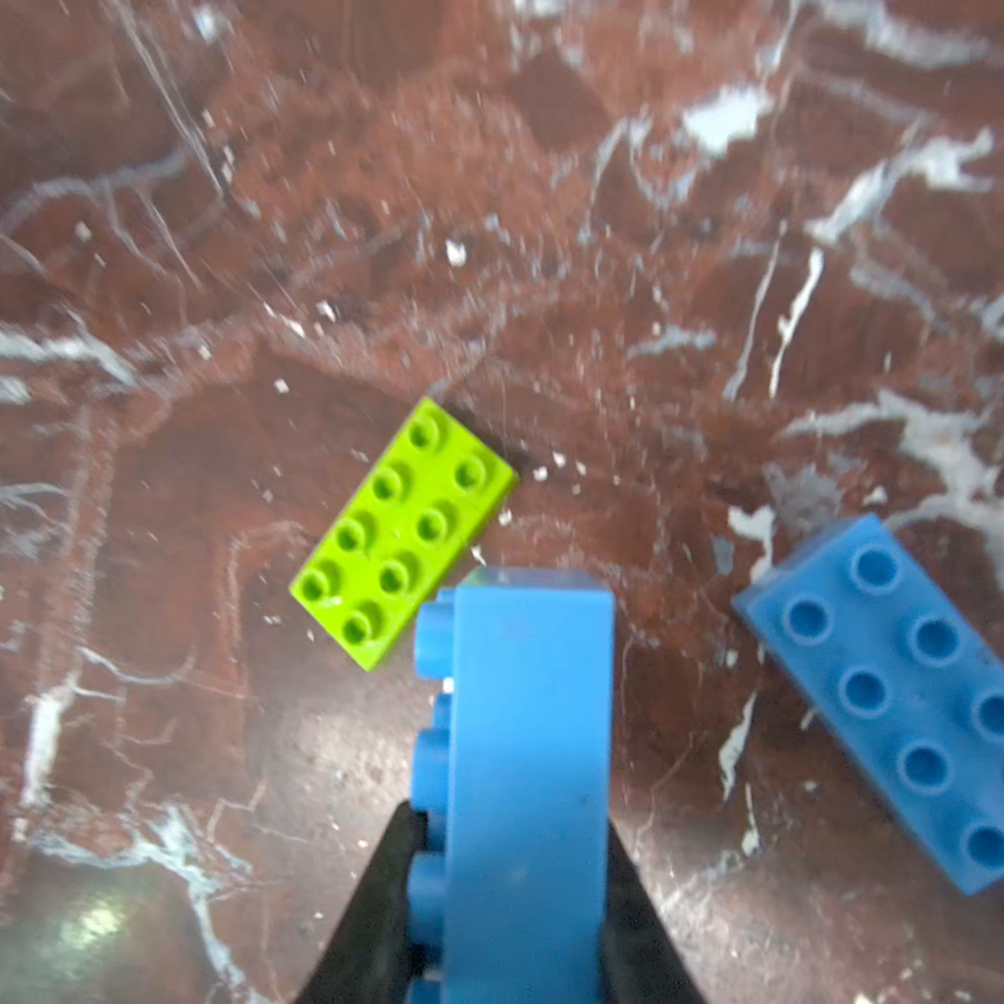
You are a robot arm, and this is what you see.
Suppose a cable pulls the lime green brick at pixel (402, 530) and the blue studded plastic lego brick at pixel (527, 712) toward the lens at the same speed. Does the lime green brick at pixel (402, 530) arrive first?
No.
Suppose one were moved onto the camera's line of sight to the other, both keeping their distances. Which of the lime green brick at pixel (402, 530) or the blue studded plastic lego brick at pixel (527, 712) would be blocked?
The lime green brick.
